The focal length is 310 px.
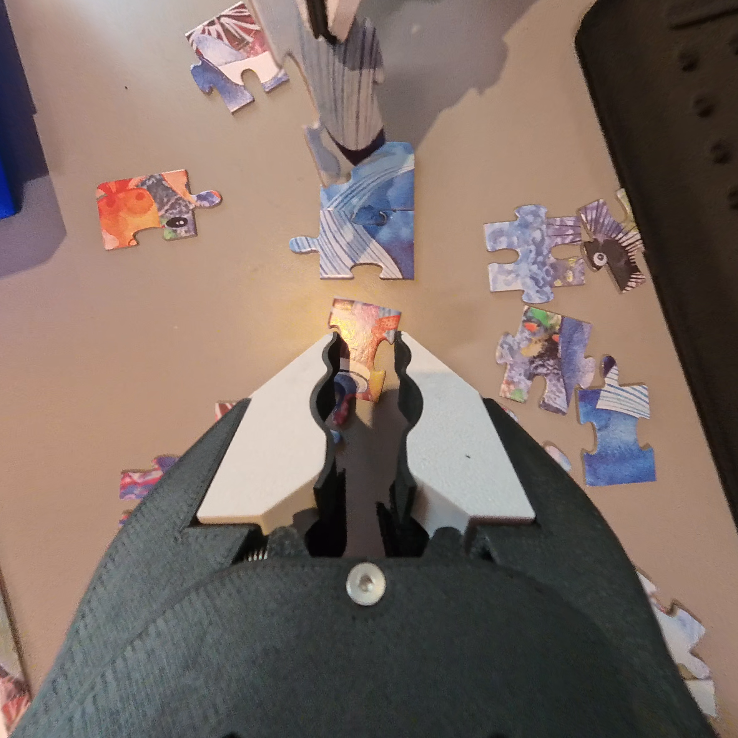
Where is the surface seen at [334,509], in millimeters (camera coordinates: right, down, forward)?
(-17, 69, 152)

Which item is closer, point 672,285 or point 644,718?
point 644,718

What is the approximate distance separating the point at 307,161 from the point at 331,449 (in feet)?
0.49

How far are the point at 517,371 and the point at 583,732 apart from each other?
13.2 centimetres

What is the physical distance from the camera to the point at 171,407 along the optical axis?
6.09 inches

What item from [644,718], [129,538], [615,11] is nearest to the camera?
[644,718]

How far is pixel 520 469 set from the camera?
0.07 m

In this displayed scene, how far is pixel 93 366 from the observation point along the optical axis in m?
0.15

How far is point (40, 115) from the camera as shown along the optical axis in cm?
15.8

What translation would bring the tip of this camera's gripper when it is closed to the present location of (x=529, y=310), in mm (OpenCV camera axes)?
(79, -14, 1)

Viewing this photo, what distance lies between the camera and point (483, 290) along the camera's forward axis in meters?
0.15

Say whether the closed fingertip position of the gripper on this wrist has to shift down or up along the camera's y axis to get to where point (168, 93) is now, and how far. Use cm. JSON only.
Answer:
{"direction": "up", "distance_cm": 12.5}

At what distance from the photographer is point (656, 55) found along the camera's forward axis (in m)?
0.14

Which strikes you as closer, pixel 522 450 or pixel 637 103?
pixel 522 450

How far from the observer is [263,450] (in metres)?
0.08

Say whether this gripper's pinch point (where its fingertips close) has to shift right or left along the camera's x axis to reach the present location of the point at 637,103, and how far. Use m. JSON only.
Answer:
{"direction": "right", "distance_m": 0.122}

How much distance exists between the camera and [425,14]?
6.15 inches

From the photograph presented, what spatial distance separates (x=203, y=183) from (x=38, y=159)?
0.279ft

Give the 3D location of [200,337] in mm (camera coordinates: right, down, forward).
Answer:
(-84, -16, 155)

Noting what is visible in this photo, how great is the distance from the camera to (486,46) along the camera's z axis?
156 millimetres

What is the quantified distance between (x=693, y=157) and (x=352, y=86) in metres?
0.15

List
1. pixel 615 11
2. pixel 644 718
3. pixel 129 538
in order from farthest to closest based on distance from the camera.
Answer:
pixel 615 11
pixel 129 538
pixel 644 718

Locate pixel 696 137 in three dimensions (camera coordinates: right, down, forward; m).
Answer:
(0.143, -0.101, 0.135)

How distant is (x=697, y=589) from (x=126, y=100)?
0.37 metres

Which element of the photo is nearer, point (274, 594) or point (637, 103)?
point (274, 594)

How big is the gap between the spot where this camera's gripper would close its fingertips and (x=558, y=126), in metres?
0.14

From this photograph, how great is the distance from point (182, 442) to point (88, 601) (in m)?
0.11
